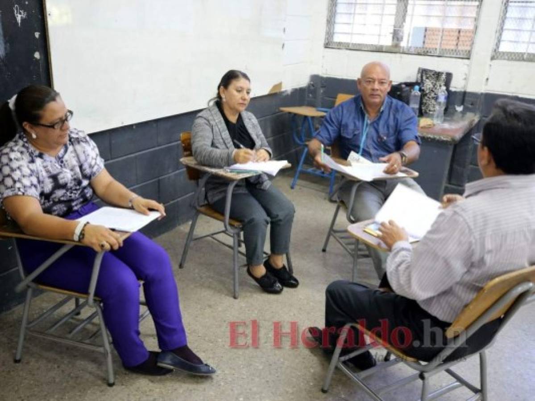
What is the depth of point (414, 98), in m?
3.918
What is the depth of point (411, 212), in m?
1.809
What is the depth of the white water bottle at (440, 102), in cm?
392.0
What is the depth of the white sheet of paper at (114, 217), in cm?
176.1
